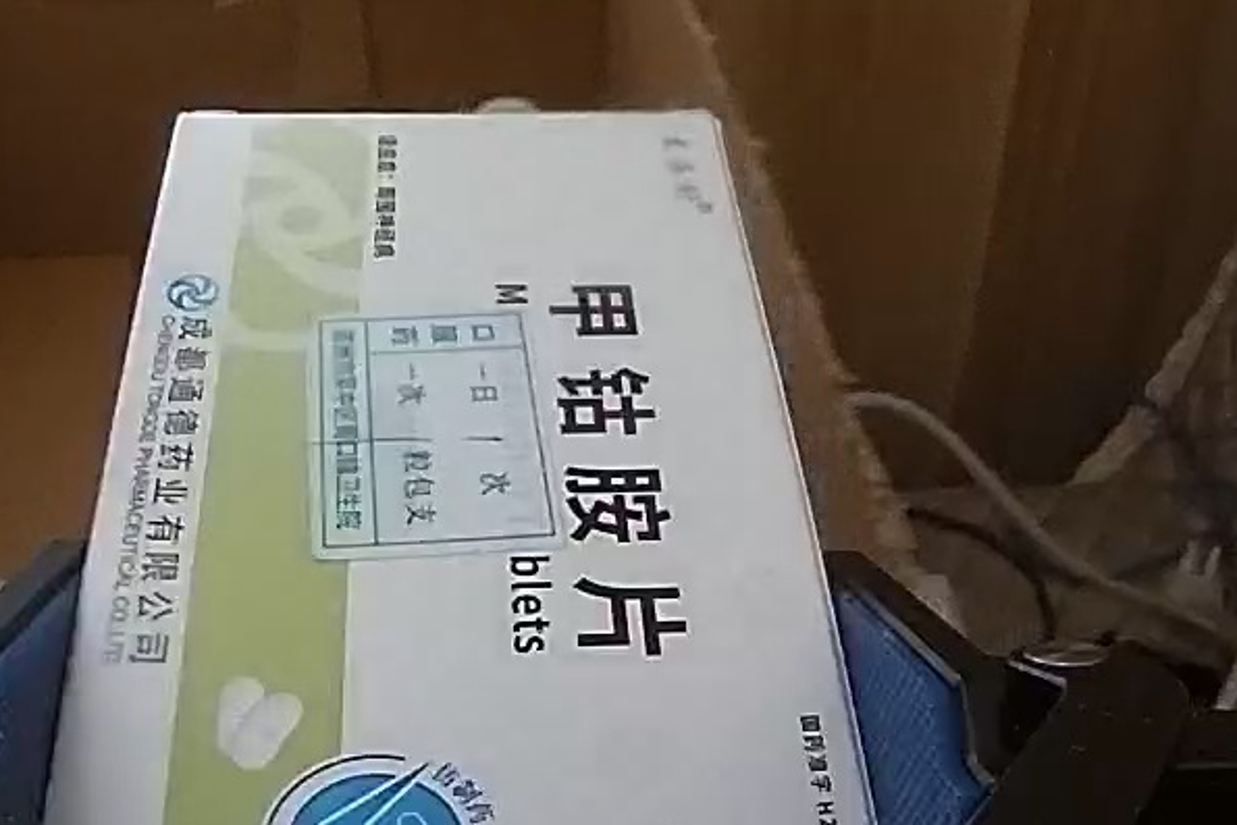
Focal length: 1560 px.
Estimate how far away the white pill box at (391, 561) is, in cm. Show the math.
Physical size ~ 6.3 cm
Endpoints: (87, 564), (821, 558)
Apparent size = sqrt((821 - 87)**2 + (564 - 558)**2) = 734 px
Depth = focal length * physical size / apparent size = 1560 * 6.3 / 734 = 13.4 cm
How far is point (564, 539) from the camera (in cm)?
13.2
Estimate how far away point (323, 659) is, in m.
0.122
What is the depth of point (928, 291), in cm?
86.3
